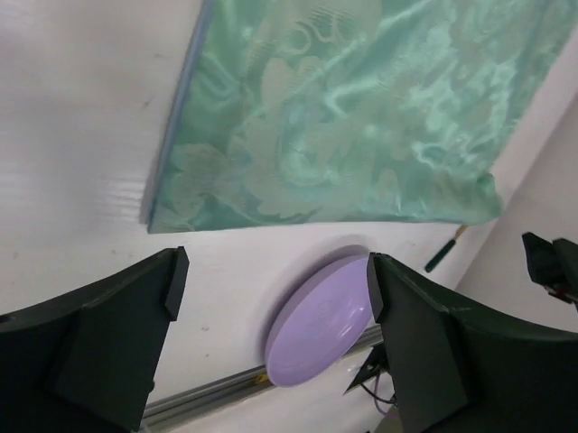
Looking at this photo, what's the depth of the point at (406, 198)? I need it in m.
0.412 m
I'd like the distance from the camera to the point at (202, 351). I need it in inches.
13.4 in
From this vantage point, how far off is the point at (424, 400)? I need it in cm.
9.3 cm
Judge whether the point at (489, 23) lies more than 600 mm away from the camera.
no
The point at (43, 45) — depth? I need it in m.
0.156 m
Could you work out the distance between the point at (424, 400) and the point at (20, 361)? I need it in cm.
9.2 cm
